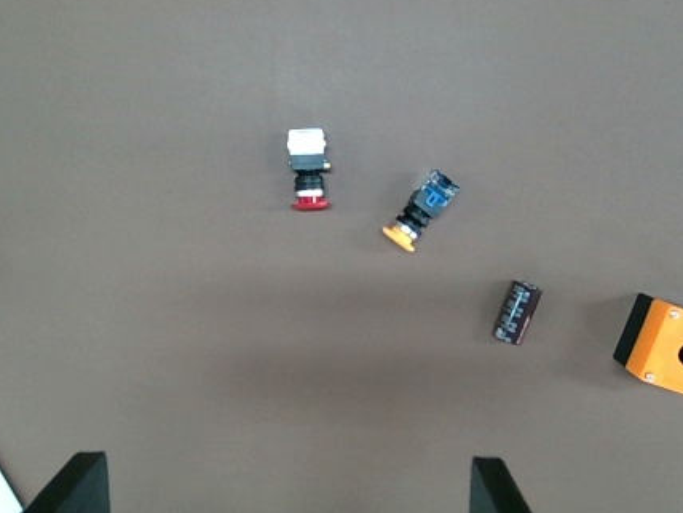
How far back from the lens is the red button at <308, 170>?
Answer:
23.7 inches.
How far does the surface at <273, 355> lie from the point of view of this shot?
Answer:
Its depth is about 25.9 inches.
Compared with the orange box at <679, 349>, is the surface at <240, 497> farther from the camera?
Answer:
yep
